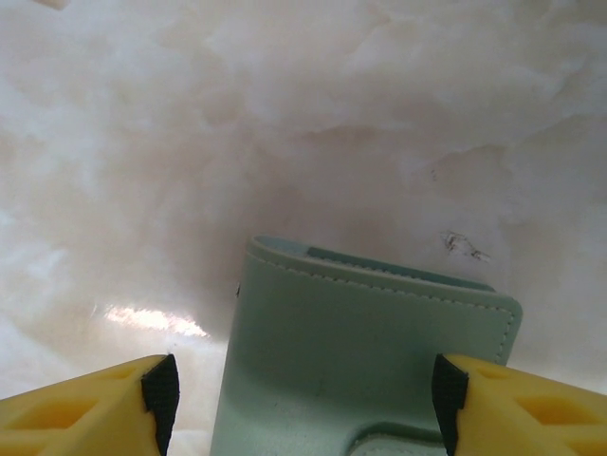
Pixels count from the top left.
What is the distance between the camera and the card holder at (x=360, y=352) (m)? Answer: 0.096 metres
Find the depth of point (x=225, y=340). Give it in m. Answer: 0.121 metres
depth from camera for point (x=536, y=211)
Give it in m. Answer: 0.107 metres
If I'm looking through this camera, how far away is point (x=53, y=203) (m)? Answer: 0.117 metres
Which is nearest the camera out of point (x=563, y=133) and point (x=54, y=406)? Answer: point (x=54, y=406)
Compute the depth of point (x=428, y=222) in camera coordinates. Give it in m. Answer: 0.110 metres
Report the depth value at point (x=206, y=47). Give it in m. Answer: 0.106 metres
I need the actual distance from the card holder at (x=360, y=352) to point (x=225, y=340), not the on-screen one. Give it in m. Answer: 0.047 metres
